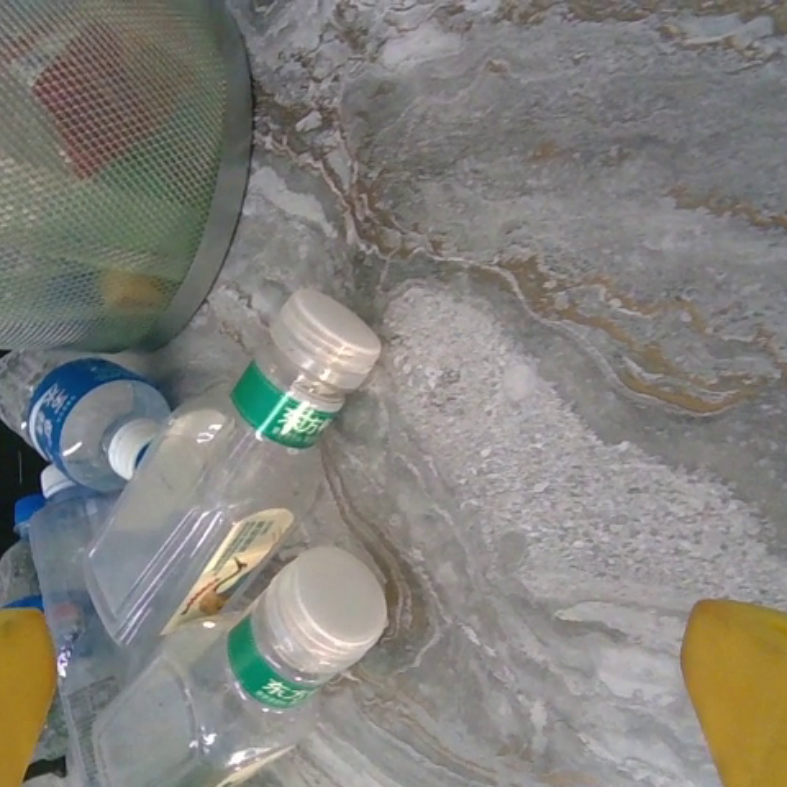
For the TCP to aim directly at the white-capped bottle at (223, 700), the required in-plane correction is 0.051 m left and 0.128 m down.
The left/right gap between the gripper fingers and the blue label at (74, 377) measures 0.146 m left.
The forward distance from the fingertips along the approach axis to the blue label at (74, 377) is 0.226 m.
